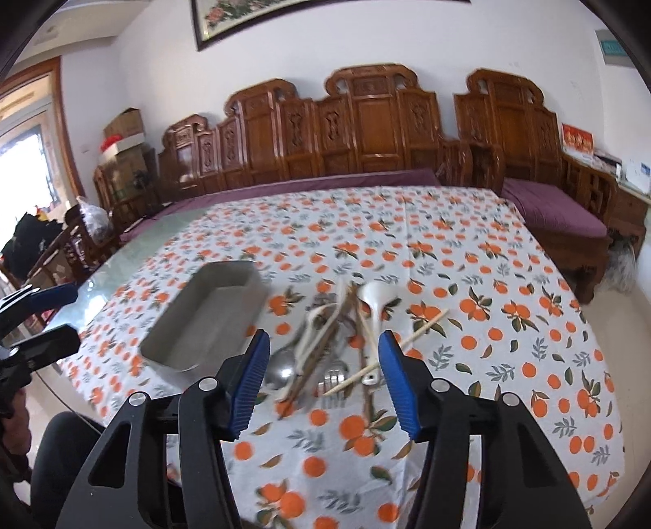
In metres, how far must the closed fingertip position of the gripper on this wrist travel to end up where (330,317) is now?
0.192

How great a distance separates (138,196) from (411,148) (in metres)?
1.970

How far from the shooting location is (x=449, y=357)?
0.247m

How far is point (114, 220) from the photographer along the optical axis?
1.353 metres

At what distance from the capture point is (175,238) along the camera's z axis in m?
0.696

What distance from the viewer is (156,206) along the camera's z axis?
5.480 feet

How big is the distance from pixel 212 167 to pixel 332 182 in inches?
37.49

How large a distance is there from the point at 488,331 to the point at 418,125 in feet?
4.087

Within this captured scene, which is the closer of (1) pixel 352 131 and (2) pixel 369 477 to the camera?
(2) pixel 369 477

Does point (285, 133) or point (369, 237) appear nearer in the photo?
point (369, 237)

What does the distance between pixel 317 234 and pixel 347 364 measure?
0.329 meters

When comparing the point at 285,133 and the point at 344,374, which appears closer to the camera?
the point at 344,374

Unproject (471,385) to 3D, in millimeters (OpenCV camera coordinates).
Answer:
(156, 117, 213)

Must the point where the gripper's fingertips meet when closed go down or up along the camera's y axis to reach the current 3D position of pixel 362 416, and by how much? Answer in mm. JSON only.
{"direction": "down", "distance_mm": 102}

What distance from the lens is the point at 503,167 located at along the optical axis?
0.623m

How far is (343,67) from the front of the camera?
107.3cm

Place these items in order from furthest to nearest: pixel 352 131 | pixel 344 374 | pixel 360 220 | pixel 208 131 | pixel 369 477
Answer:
pixel 208 131 > pixel 352 131 > pixel 360 220 > pixel 344 374 > pixel 369 477

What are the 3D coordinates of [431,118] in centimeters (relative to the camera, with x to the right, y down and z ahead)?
(57.7, -83.6, 106.4)

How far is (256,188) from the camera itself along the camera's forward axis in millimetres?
1406

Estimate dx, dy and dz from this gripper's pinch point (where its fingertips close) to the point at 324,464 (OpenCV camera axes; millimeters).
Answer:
(-1, 136, 50)

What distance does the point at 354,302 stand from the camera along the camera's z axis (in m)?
0.344

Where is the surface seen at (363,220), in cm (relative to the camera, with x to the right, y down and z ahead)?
(8.9, -12.2, 55.3)

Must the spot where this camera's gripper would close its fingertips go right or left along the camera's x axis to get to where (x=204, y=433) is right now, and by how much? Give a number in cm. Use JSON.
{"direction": "left", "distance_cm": 3.5}

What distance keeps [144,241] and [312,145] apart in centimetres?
102.9

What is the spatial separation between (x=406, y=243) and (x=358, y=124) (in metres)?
1.075

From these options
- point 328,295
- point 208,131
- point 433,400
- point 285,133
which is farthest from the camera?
point 208,131

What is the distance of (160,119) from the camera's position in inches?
58.06
